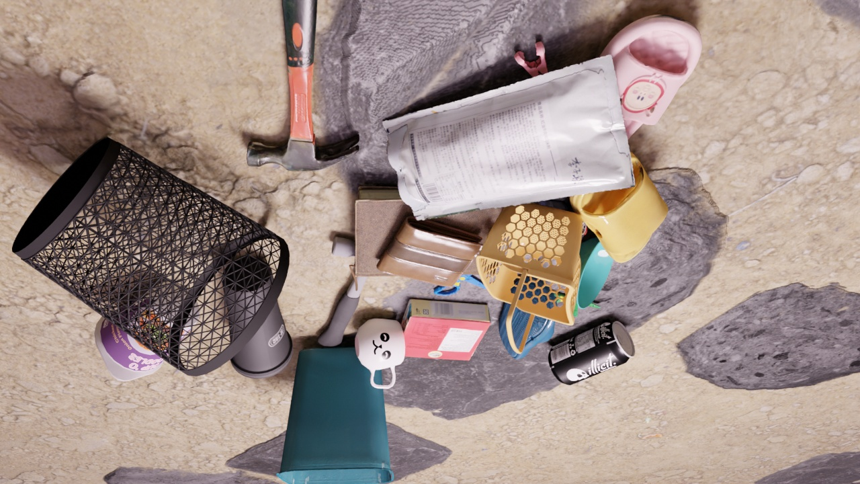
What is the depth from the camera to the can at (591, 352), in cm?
115.7
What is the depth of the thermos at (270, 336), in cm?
98.5
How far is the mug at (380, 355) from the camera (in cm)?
107.4
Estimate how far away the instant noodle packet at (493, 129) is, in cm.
71.2
